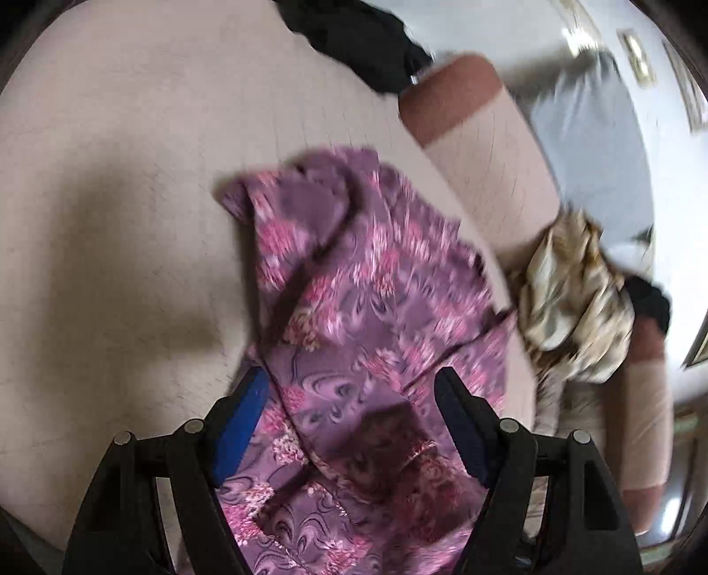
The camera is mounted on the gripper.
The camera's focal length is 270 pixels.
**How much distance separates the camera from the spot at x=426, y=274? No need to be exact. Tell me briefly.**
Roughly 31 cm from the viewpoint.

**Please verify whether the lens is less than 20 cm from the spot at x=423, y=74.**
No.

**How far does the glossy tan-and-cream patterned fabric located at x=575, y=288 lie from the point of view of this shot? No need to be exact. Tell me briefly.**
Close to 48 cm.

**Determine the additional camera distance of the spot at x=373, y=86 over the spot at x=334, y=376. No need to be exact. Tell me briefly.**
15 cm behind.

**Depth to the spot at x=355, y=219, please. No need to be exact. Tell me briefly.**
21 cm.

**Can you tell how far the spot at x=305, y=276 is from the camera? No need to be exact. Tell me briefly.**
18 cm from the camera.

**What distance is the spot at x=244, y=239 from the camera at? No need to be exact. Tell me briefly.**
About 18 cm from the camera.

